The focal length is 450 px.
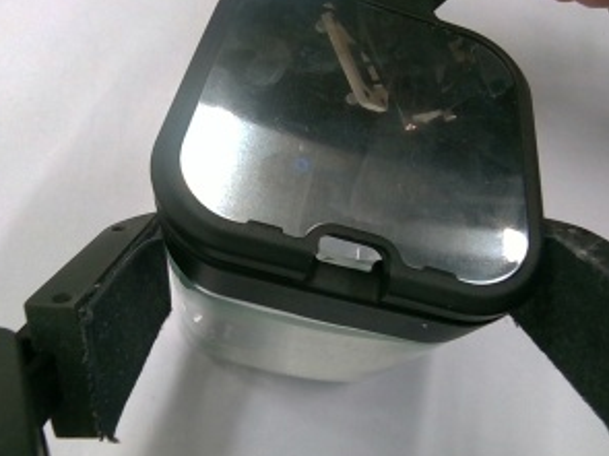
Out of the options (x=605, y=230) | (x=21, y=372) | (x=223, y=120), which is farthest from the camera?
(x=605, y=230)

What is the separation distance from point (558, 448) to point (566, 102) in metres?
0.177

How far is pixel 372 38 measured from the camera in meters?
0.094

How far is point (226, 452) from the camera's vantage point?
0.135m

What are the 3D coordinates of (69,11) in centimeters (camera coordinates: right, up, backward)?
(-10.6, 9.8, -19.9)

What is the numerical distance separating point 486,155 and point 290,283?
45mm

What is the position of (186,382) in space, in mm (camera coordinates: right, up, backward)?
(-38, -49, -141)

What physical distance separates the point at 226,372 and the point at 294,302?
0.264 feet

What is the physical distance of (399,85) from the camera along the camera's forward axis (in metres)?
0.090

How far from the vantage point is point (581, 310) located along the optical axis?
79 mm

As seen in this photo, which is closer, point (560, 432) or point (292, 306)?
point (292, 306)

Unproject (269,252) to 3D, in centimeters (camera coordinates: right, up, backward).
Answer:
(-0.6, -0.4, -7.0)

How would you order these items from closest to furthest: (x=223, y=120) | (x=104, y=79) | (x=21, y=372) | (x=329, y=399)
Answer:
(x=21, y=372)
(x=223, y=120)
(x=329, y=399)
(x=104, y=79)

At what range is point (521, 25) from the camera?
0.265 metres

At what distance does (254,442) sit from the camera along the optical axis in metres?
0.138

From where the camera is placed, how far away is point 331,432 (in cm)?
14.4

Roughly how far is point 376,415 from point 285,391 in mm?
32

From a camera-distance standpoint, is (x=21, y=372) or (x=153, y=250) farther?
(x=153, y=250)

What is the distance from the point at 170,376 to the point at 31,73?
13.7 centimetres

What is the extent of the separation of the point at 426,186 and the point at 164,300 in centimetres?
5.8

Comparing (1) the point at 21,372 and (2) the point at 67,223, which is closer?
(1) the point at 21,372

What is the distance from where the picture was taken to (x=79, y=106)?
0.587 ft

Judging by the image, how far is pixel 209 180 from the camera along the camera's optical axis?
72 mm
